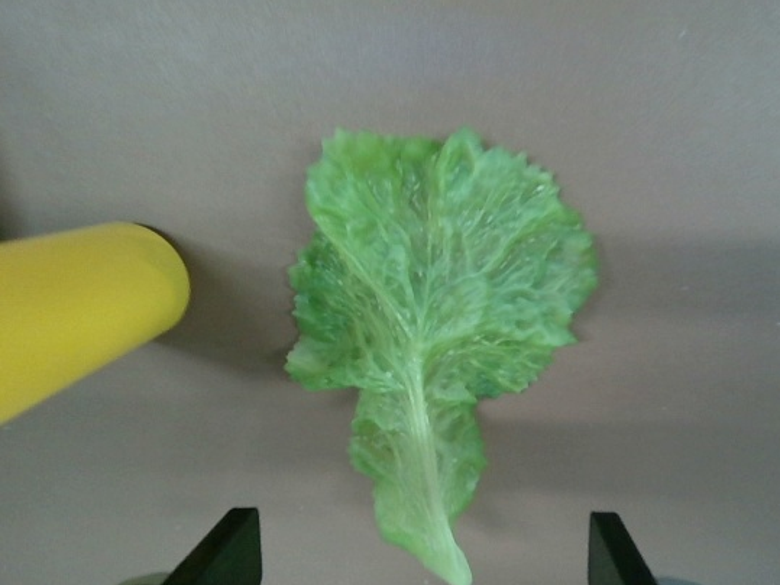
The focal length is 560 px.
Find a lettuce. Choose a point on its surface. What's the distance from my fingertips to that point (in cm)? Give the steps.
Where the fingertips would meet: at (429, 525), depth ≈ 16.4 cm
Lettuce: at (442, 278), depth ≈ 20.6 cm
Ahead = object depth - fingertip depth = 20.6 - 16.4 = 4.2 cm
Right of the fingertips ≈ 0.2 cm
Down from the fingertips ≈ -7.5 cm
Total distance = √(ahead² + right² + down²) = √(4.2² + 0.2² + (-7.5)²) = 8.6 cm
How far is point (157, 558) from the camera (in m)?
0.27
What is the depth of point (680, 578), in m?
0.27
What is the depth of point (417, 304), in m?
0.21
